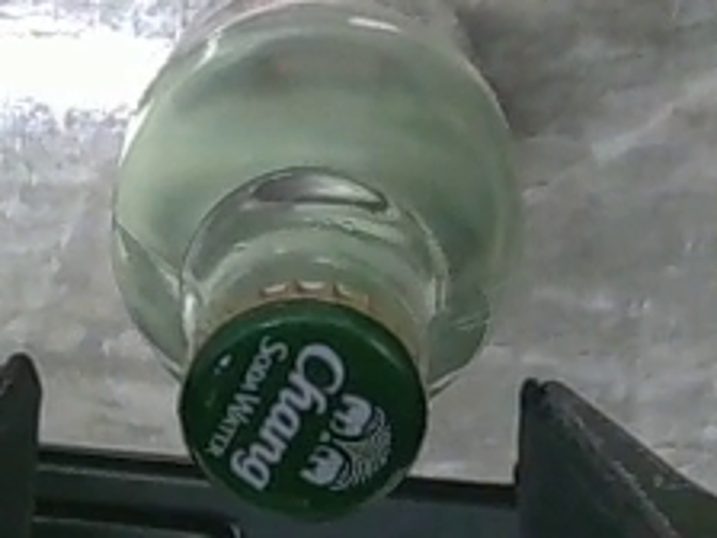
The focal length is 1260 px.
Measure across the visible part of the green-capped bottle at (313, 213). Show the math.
Physical size ≈ 5.7 cm
Endpoints: (139, 113), (488, 315)
Apparent size = √((488 − 139)² + (315 − 113)²) = 403 px
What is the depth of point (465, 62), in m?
0.197
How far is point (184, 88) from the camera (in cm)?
17.6
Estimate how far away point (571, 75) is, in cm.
29.3
